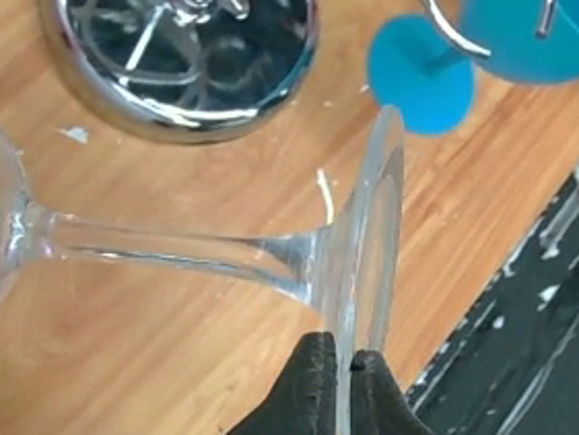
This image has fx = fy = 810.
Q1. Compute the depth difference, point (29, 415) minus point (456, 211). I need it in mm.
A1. about -104 mm

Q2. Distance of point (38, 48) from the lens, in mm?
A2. about 411 mm

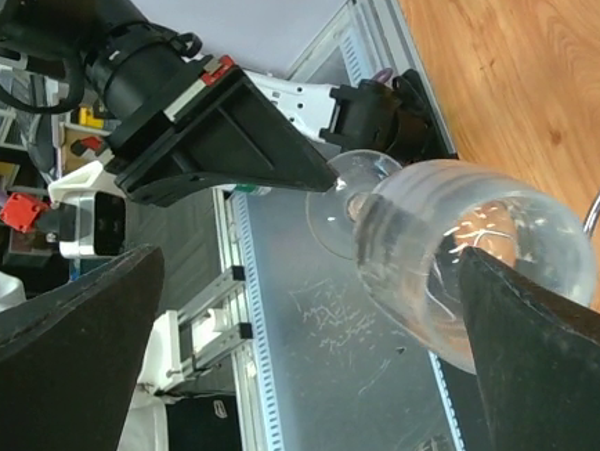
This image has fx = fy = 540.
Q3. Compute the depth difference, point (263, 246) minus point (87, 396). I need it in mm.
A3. about 867 mm

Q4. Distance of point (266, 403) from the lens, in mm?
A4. about 888 mm

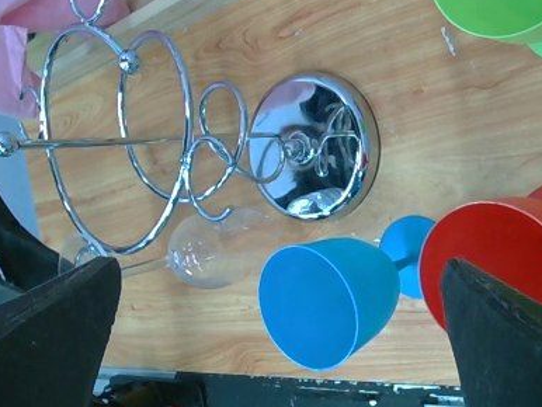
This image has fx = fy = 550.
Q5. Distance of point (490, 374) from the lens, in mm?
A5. about 111 mm

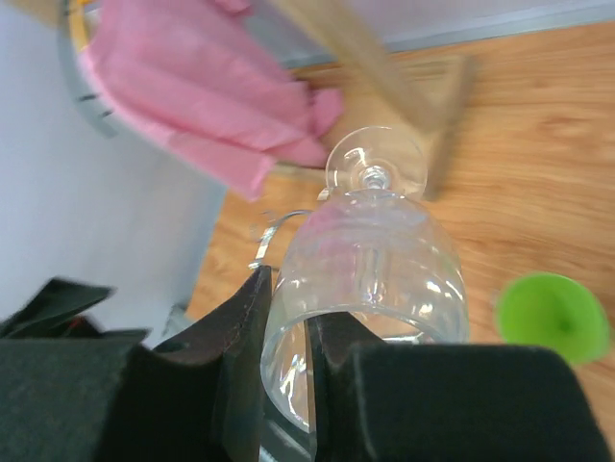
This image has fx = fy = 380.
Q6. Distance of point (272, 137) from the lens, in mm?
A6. about 654 mm

